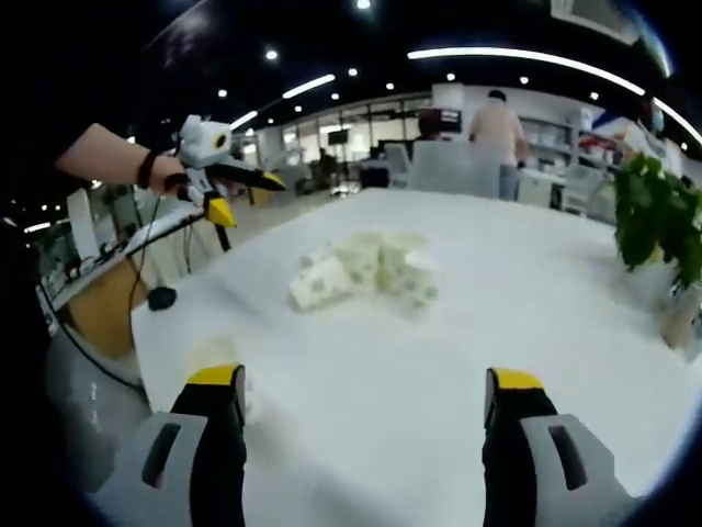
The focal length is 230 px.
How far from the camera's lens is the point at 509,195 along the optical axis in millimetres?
1824

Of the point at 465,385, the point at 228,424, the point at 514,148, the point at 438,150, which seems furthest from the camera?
the point at 514,148

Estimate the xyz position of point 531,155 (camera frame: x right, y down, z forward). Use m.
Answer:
(3.264, -2.165, 3.234)

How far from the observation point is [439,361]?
0.24m

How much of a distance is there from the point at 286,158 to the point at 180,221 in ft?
17.12

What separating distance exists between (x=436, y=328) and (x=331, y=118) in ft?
20.62

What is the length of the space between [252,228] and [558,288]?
12.711ft

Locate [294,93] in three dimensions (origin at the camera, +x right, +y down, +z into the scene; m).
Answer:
(-1.428, -3.634, 3.730)

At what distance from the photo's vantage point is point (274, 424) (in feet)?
0.60

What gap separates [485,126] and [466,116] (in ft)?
9.20

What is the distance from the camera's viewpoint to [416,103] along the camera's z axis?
4.29m

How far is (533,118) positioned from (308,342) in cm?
522.3

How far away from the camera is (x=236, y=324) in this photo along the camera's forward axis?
0.33 metres

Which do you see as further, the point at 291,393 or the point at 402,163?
the point at 402,163

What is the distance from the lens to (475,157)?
0.90 metres

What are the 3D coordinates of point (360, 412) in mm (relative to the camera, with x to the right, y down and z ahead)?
(-2, 140, 194)

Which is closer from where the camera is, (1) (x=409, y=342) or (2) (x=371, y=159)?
(1) (x=409, y=342)

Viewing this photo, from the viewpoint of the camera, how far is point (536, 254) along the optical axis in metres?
0.43

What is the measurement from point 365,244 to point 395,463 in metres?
0.28

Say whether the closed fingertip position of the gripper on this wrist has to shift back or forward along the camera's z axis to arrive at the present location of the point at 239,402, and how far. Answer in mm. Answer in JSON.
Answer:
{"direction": "back", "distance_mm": 49}

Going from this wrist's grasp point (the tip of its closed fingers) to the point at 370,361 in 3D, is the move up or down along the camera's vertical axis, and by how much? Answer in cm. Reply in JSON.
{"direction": "down", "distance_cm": 5.2}

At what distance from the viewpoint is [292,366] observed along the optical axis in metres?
0.25

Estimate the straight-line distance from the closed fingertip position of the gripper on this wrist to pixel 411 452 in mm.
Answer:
110

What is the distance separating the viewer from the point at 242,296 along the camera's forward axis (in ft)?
1.29

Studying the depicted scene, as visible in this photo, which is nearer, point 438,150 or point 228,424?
point 228,424

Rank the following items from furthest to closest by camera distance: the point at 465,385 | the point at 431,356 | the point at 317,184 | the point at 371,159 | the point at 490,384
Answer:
the point at 317,184 > the point at 371,159 > the point at 431,356 > the point at 465,385 > the point at 490,384

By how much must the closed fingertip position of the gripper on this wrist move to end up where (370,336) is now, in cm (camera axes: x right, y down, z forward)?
(-0.2, 3.3, 16.1)
